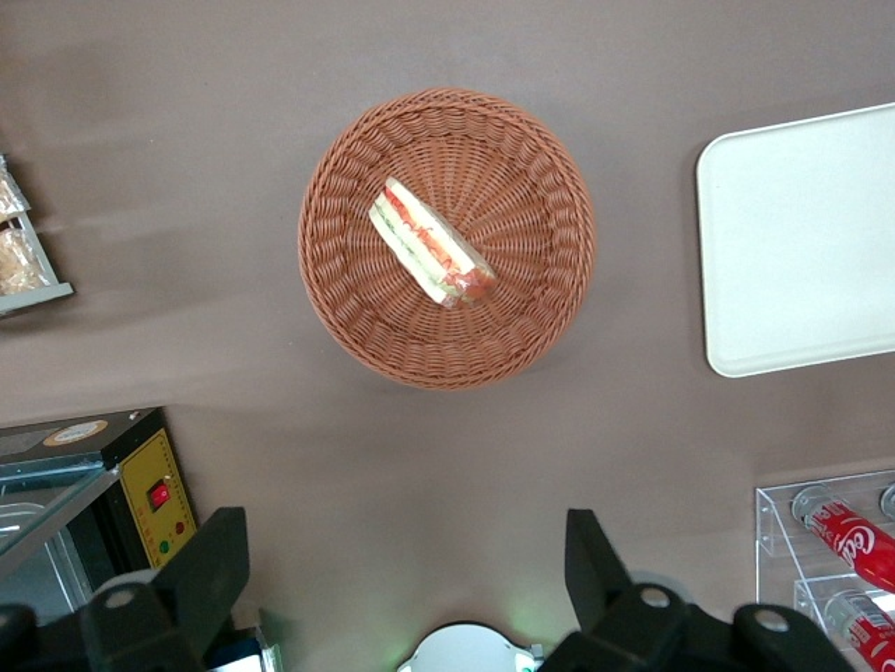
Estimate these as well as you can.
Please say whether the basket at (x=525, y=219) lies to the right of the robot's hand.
yes
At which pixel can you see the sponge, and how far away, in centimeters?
sponge not found
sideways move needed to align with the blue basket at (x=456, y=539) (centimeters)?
no blue basket visible
